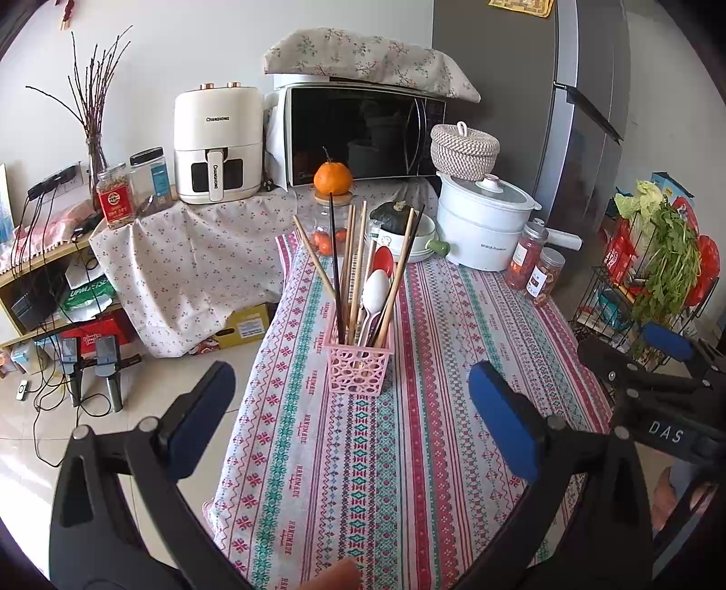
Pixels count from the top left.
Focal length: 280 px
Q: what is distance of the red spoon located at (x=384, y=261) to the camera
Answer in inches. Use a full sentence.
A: Seen from the camera, the red spoon located at (x=384, y=261) lies at a depth of 13.3in.
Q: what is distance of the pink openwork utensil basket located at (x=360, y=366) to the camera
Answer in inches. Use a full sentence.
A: Seen from the camera, the pink openwork utensil basket located at (x=360, y=366) lies at a depth of 12.3in.
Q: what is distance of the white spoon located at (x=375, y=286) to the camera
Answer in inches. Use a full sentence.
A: Seen from the camera, the white spoon located at (x=375, y=286) lies at a depth of 12.7in.
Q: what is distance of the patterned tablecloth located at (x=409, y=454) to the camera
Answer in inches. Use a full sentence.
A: Seen from the camera, the patterned tablecloth located at (x=409, y=454) lies at a depth of 11.1in.
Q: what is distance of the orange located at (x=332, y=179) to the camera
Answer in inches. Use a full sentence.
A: Seen from the camera, the orange located at (x=332, y=179) lies at a depth of 20.8in.
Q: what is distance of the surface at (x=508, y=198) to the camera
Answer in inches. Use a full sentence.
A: Seen from the camera, the surface at (x=508, y=198) lies at a depth of 20.4in.
